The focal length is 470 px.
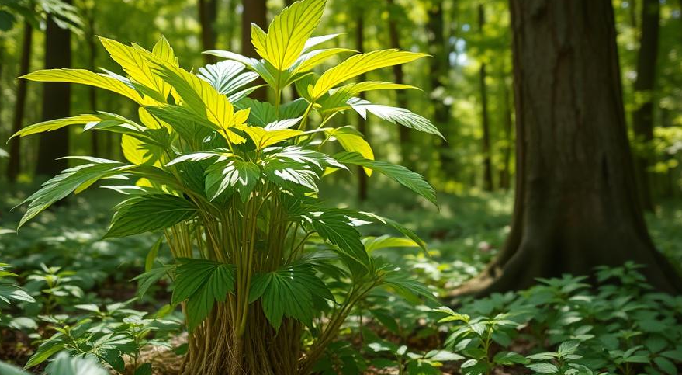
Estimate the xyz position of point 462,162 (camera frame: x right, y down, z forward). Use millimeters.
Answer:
(4235, -865, 16381)

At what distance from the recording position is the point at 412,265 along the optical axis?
3.17 meters

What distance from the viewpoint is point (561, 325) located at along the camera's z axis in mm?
2430

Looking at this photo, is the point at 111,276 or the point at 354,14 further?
the point at 354,14

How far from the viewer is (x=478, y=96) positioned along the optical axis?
1669cm

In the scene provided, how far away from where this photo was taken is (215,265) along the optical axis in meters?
1.59

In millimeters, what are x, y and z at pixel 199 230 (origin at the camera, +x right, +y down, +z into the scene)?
(-550, 166, 1800)

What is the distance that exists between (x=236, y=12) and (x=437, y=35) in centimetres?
708

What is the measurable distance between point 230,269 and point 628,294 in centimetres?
264

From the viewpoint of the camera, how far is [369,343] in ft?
7.34

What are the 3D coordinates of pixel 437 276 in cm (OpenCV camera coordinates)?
(59, 54, 283)

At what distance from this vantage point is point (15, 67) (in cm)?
1942

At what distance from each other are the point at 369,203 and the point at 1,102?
16.5 m

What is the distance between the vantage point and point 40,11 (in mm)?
3522

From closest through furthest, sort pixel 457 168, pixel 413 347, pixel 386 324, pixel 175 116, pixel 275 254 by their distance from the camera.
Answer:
pixel 175 116 < pixel 275 254 < pixel 386 324 < pixel 413 347 < pixel 457 168

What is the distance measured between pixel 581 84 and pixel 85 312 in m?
3.84

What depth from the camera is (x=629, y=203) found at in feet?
11.4

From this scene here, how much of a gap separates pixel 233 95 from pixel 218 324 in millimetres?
884

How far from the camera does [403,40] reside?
41.4 ft

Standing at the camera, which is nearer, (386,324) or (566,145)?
(386,324)

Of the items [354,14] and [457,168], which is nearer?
[354,14]

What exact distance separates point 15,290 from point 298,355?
108cm

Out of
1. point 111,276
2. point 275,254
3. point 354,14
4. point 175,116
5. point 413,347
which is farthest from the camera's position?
point 354,14
